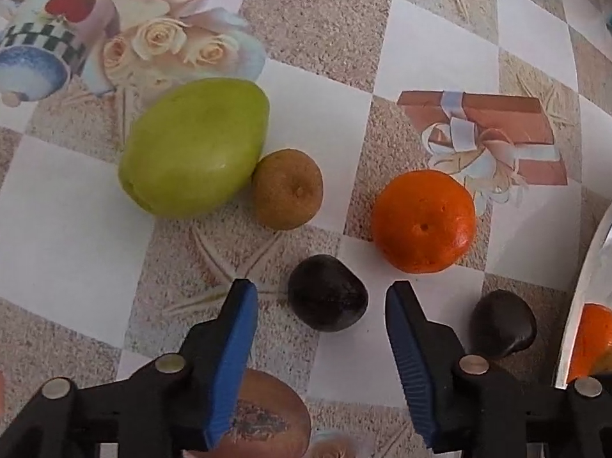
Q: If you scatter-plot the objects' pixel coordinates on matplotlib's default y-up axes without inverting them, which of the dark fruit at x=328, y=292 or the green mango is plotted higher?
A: the dark fruit
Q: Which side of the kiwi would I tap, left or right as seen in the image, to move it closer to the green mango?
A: right
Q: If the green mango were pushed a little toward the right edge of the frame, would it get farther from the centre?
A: no
